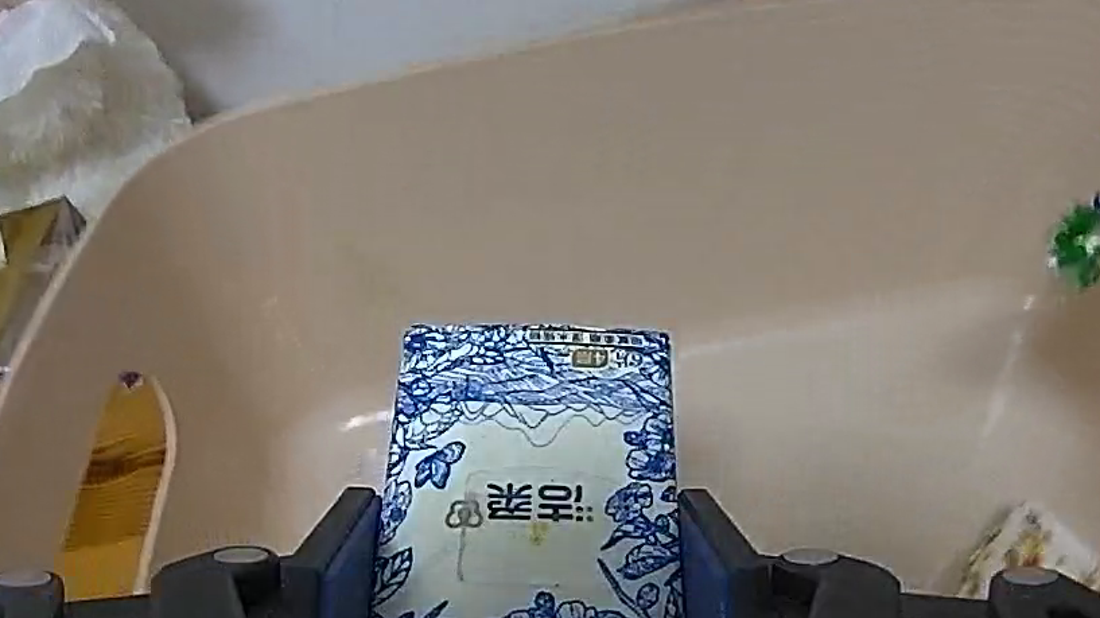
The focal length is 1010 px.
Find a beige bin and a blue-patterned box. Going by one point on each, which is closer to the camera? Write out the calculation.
Beige bin: at (831, 190), depth ≈ 29.2 cm
Blue-patterned box: at (524, 585), depth ≈ 13.4 cm
Depths: 13.4 < 29.2
Answer: blue-patterned box
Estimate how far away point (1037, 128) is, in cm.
27.4
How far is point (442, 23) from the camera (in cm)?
52.2
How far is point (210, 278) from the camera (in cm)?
27.8
